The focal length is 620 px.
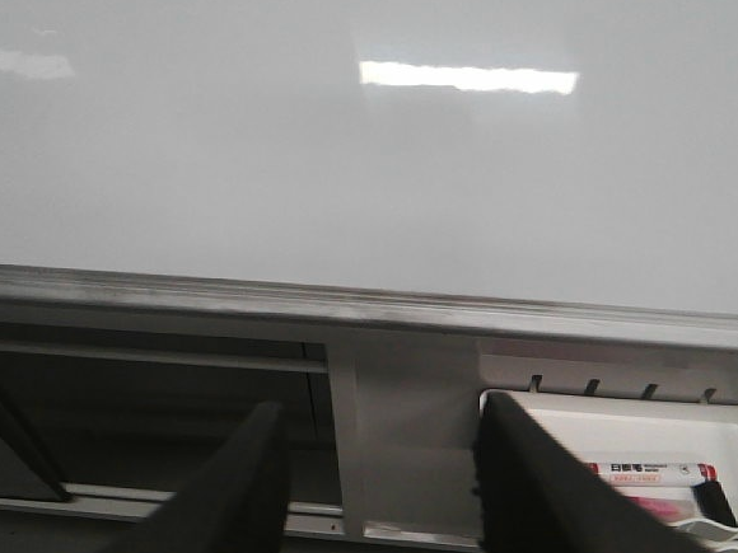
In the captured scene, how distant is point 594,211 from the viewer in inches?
12.26

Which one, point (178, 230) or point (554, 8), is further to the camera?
point (178, 230)

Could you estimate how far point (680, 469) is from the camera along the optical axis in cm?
42.1

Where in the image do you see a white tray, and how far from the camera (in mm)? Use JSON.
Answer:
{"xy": [661, 454], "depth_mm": 431}

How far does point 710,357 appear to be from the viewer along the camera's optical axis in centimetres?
33.3

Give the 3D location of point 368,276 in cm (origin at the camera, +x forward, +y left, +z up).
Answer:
(33.5, 0.0, 0.0)

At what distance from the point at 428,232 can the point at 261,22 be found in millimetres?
132

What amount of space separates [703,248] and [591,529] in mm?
282

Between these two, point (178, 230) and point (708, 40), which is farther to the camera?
point (178, 230)

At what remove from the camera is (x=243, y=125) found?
320 millimetres

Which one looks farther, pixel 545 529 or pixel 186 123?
pixel 186 123

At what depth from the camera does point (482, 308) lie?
1.092ft

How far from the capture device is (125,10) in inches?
12.25

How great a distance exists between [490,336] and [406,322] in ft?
0.151

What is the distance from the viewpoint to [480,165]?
1.024 feet

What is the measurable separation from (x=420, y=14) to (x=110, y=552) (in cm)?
27.8

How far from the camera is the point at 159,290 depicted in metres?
0.347

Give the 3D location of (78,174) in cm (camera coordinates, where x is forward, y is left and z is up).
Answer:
(33.6, 15.4, 5.4)
